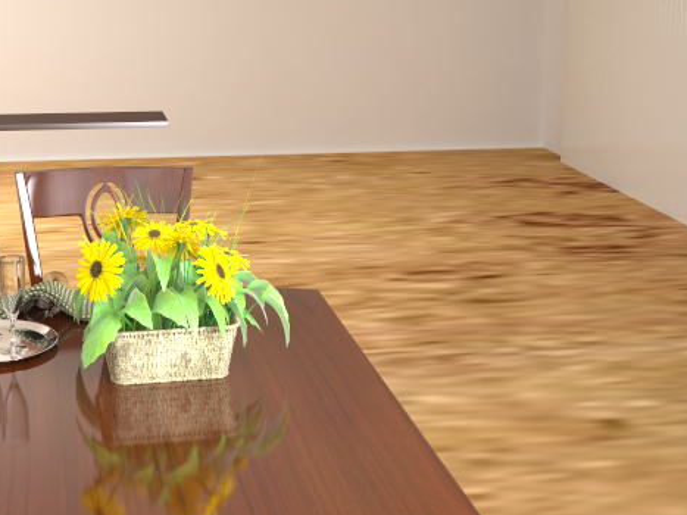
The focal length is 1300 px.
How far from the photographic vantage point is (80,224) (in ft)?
19.2

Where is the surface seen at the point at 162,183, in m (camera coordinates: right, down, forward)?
(-0.35, -0.14, 2.49)

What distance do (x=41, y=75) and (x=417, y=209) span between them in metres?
2.35

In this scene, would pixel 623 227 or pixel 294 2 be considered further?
pixel 294 2

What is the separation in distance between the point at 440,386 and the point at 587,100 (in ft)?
11.2

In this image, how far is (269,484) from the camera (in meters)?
1.60

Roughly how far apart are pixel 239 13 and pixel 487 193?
182 cm

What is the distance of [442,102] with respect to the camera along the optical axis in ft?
25.4

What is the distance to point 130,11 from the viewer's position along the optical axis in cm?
717

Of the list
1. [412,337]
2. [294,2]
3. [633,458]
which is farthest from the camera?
[294,2]

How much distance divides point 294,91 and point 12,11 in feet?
5.49

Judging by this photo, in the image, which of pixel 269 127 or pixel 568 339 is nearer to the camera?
pixel 568 339

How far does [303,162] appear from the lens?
24.0 ft

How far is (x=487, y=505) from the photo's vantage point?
329 cm

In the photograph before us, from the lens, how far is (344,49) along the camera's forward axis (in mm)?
7512

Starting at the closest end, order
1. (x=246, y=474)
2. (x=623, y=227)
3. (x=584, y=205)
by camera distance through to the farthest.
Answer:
(x=246, y=474)
(x=623, y=227)
(x=584, y=205)

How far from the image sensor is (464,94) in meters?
7.75

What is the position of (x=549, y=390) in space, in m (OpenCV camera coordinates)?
(0.62, 0.40, 4.04)

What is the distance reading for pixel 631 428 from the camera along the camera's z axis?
3.78 metres

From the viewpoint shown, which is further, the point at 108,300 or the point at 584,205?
the point at 584,205

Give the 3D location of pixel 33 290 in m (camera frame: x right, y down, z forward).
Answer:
(-0.52, 0.06, 2.17)

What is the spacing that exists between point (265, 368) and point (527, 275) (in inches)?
133

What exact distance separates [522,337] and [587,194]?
233 centimetres
